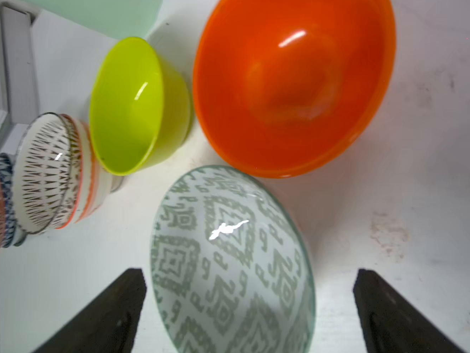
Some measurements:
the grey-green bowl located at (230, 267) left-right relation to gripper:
left
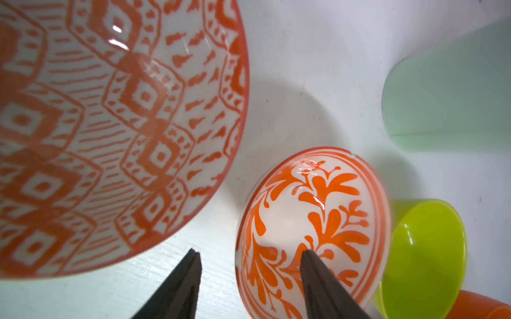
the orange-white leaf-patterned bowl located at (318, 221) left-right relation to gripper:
right
